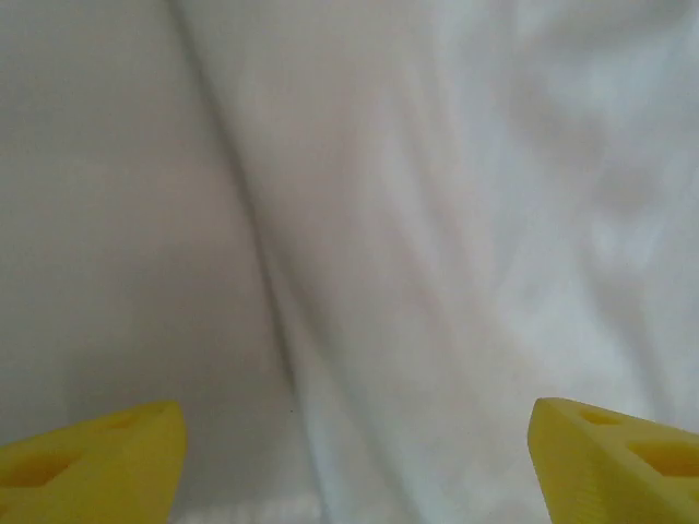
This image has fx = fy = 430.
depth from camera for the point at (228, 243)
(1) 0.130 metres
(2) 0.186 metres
(1)
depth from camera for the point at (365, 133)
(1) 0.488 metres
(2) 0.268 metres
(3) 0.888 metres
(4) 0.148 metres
(4)
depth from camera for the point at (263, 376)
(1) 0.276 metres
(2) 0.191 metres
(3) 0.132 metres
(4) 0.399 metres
(3)
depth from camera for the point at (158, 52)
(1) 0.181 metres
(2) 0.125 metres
(2)
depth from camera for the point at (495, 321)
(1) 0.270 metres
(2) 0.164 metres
(2)
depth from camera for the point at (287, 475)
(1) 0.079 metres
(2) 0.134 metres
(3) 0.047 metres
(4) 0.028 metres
(2)
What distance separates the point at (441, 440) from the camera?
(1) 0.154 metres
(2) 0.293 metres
(1)
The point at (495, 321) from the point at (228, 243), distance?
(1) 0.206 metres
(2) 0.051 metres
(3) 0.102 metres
(3)
